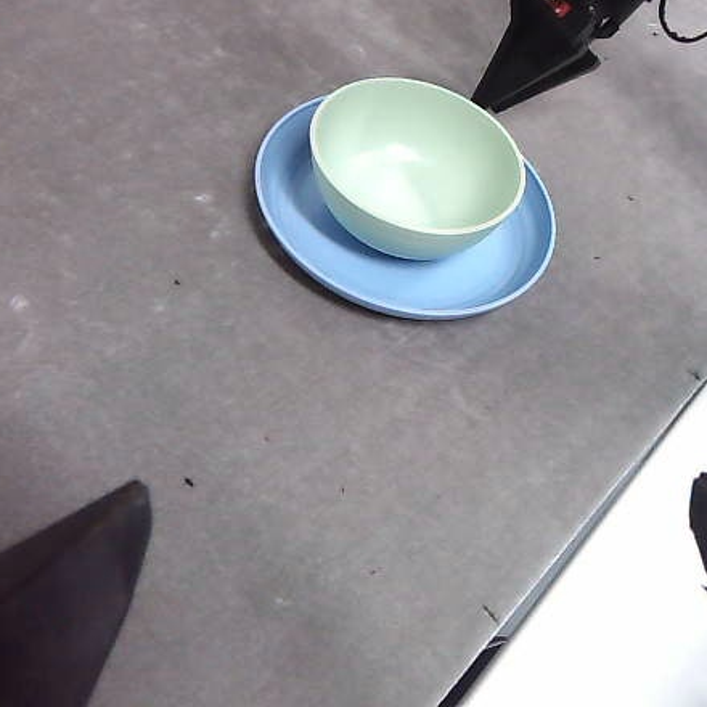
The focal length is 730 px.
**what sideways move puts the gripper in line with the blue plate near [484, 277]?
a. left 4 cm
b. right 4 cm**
b

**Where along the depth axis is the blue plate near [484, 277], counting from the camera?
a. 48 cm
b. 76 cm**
a

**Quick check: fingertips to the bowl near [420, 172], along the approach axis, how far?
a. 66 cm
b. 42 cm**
b

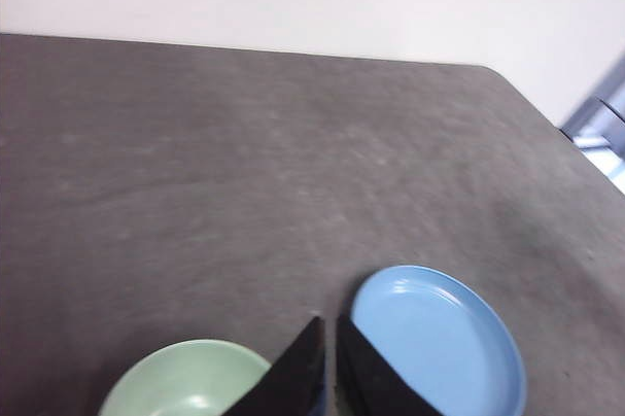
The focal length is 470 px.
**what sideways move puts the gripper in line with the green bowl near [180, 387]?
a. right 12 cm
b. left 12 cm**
b

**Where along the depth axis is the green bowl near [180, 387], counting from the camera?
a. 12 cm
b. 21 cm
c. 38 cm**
c

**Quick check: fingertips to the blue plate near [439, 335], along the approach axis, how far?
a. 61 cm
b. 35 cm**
b

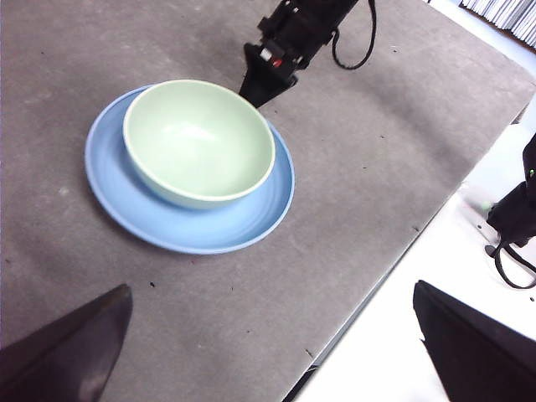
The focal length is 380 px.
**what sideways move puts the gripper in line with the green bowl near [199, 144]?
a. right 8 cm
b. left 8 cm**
b

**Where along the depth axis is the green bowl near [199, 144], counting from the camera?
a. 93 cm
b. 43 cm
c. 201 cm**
b

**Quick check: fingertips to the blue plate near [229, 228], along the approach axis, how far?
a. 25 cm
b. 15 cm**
a

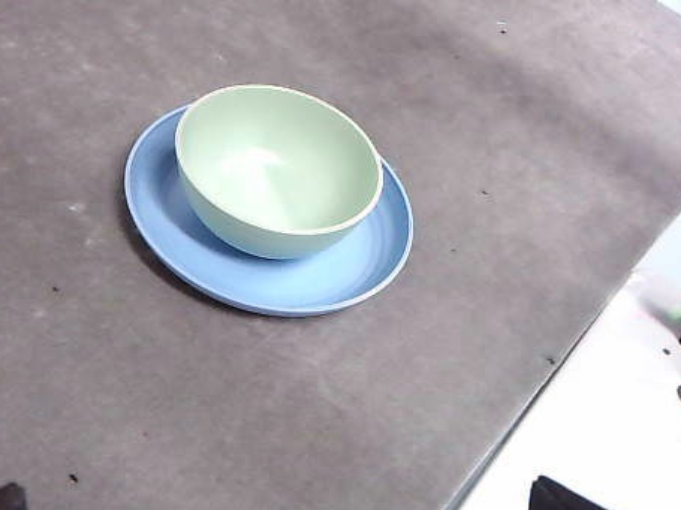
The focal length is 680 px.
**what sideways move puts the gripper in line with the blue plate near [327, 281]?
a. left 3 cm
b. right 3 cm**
b

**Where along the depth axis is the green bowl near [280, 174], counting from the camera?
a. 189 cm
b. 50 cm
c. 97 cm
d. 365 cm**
b

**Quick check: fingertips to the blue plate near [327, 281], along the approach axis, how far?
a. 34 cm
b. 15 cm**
a

